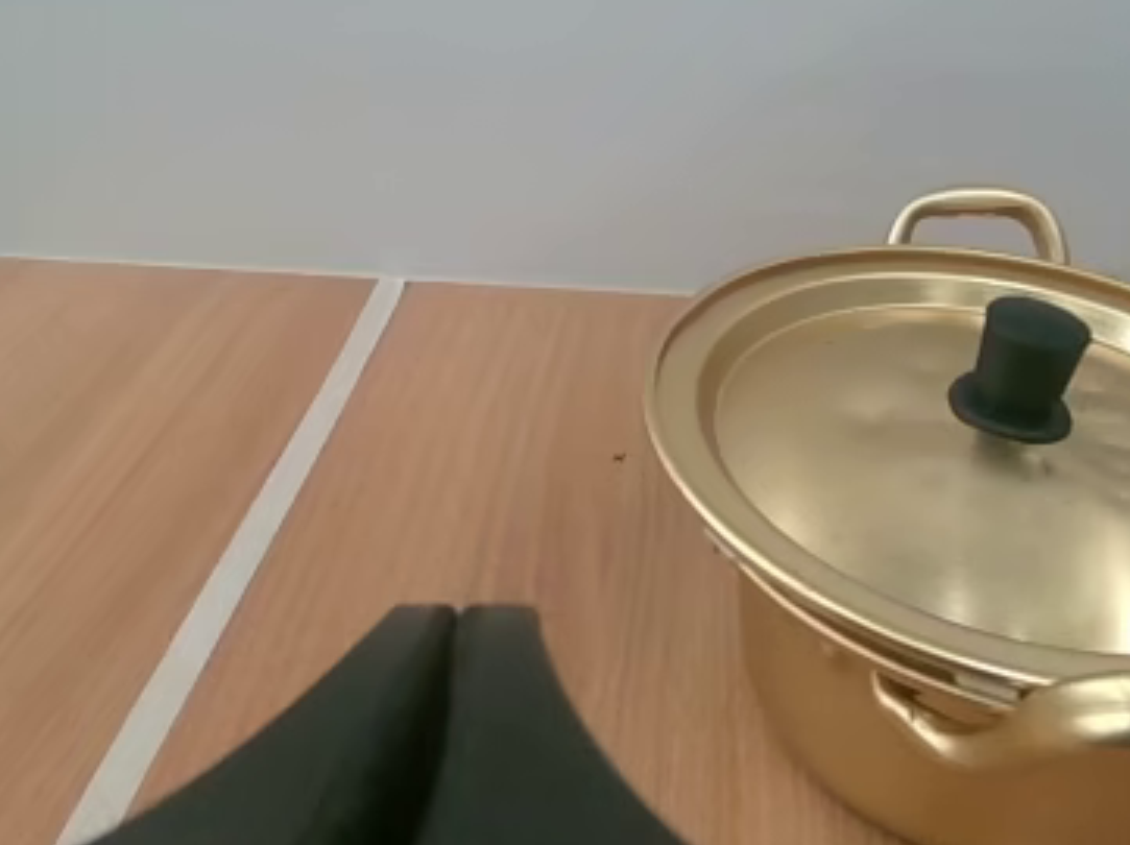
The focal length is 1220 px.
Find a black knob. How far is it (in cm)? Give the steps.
Location: (1031, 342)
Edges: (1001, 436), (1044, 306)
Size in the image = sqrt((1044 - 1001)**2 + (436 - 306)**2) = 137 px
Physical size ~ 3.1 cm
Distance = focal length * physical size / size in the image = 1220 * 3.1 / 137 = 27.6 cm
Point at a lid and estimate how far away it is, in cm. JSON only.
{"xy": [1075, 480], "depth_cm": 25.8}
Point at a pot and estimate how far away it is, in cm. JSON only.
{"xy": [1094, 583], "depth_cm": 23.6}
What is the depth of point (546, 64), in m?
0.458
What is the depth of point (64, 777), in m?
0.283
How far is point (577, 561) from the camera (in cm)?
35.2
